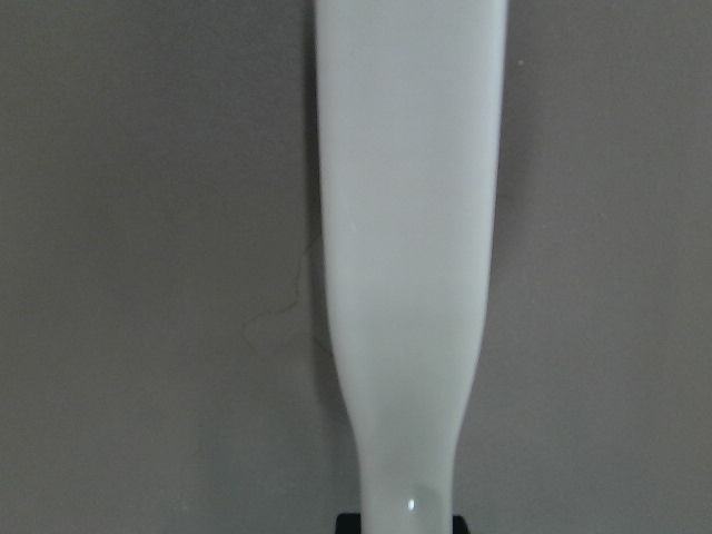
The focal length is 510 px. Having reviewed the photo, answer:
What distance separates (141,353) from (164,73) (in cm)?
9.9

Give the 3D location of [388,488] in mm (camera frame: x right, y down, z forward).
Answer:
(10, 68, 156)

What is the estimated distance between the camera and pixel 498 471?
21.6cm

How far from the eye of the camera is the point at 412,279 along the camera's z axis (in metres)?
0.155

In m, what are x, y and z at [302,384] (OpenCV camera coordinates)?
(-0.021, 0.046, 0.199)

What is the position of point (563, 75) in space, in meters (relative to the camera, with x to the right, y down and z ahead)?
(0.068, -0.063, 0.170)

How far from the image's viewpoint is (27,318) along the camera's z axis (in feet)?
0.603

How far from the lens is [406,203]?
0.502 feet

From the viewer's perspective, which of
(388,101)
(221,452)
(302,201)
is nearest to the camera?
(388,101)

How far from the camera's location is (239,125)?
16.9 centimetres

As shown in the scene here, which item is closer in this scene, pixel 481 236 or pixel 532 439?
pixel 481 236

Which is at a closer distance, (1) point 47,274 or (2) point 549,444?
(1) point 47,274

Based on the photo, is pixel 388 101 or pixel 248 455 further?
pixel 248 455

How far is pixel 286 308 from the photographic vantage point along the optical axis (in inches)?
7.43

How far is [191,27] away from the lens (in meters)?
0.159

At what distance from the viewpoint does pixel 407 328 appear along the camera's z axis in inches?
6.14

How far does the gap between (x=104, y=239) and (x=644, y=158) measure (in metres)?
0.190

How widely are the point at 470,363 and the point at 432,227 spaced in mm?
47

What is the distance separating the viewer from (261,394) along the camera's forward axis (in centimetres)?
19.9

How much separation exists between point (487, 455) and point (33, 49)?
219 mm

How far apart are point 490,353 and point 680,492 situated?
0.381 feet

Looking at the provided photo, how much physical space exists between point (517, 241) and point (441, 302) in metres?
0.047

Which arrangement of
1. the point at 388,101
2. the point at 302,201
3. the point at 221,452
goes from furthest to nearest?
the point at 221,452
the point at 302,201
the point at 388,101
